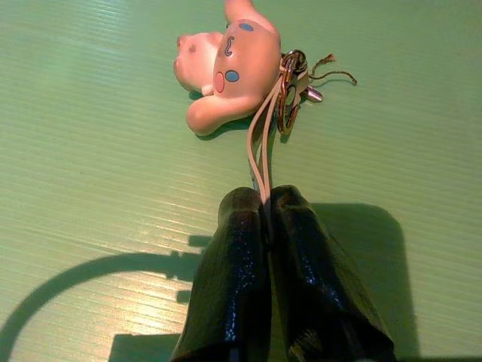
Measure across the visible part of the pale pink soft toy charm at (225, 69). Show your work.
True span: about 3.8 cm
Opposite edges: (197, 34), (257, 108)
Apparent span = sqrt((257 - 197)^2 + (108 - 34)^2) = 95 px
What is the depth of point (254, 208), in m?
0.089
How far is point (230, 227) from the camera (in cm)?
7.5
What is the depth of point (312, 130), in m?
0.127
